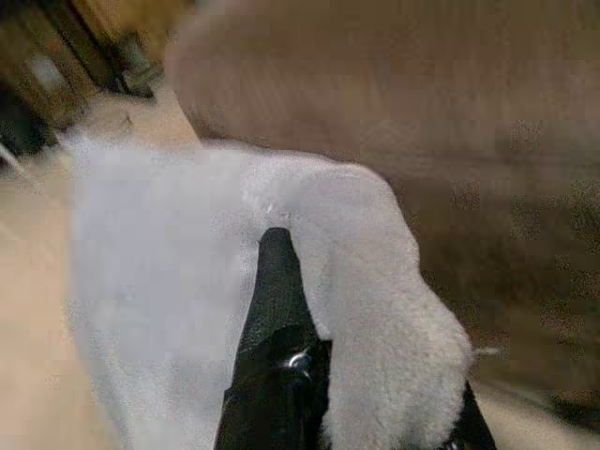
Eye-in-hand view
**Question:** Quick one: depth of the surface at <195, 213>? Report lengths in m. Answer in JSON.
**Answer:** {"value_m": 0.126}

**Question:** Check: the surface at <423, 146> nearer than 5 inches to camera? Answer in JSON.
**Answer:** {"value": false}

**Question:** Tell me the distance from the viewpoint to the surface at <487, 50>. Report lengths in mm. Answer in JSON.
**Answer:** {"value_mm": 171}

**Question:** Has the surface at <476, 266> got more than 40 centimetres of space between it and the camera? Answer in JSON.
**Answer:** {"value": false}

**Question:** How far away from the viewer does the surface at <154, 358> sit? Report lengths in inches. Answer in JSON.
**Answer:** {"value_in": 4.7}

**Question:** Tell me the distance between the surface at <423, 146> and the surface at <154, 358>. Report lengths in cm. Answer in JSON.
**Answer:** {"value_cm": 15.4}

